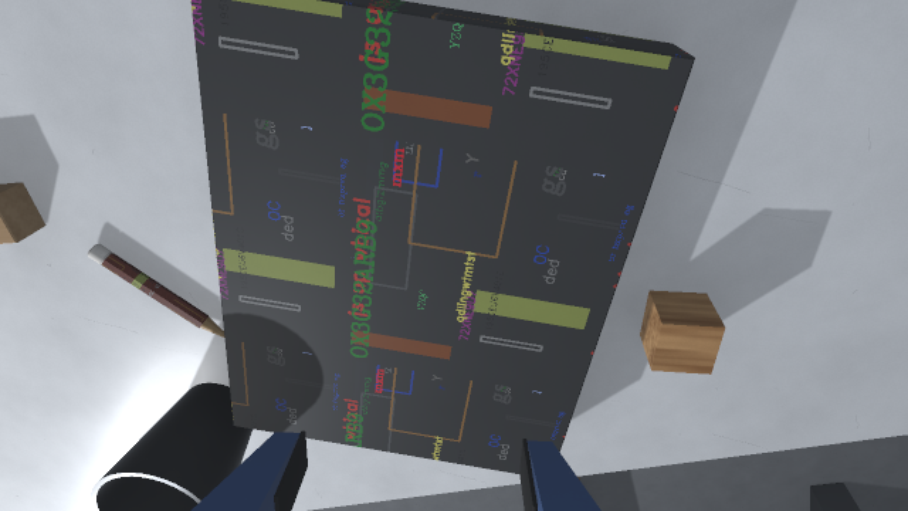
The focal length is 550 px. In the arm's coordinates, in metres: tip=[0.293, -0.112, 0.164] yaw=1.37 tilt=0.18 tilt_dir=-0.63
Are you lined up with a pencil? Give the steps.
Pencil: pixel (153, 288)
Going straight down, the gripper lands at: (450, 263)
Error right in the picture ≈ -0.172 m
Error up in the picture ≈ -0.047 m
Picture right, in the arm's axes = (cos(yaw), sin(yaw)) = (cos(1.37), sin(1.37)) = (0.199, 0.980)
Picture up, in the arm's axes = (-sin(yaw), cos(yaw)) = (-0.980, 0.199)
Move = error right · picture right + error up · picture up = -0.172 · (0.199, 0.980) + (-0.047) · (-0.980, 0.199) = (0.012, -0.178) m
New position = tip + move = (0.293, -0.112) + (0.012, -0.178) = (0.305, -0.290) m
Distance to move = √(0.012² + (-0.178)²) = 0.178 m
Lined up (within 0.02 m)? 0.178 ≥ 0.02, so no
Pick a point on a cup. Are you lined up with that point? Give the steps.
Cup: pixel (178, 456)
Going straight down, the gripper lands at: (450, 263)
Error right in the picture ≈ -0.143 m
Error up in the picture ≈ -0.118 m
Picture right, in the arm's axes = (cos(yaw), sin(yaw)) = (cos(1.37), sin(1.37)) = (0.199, 0.980)
Picture up, in the arm's axes = (-sin(yaw), cos(yaw)) = (-0.980, 0.199)
Move = error right · picture right + error up · picture up = -0.143 · (0.199, 0.980) + (-0.118) · (-0.980, 0.199) = (0.087, -0.164) m
New position = tip + move = (0.293, -0.112) + (0.087, -0.164) = (0.380, -0.276) m
Distance to move = √(0.087² + (-0.164)²) = 0.186 m
Lined up (within 0.02 m)? 0.186 ≥ 0.02, so no
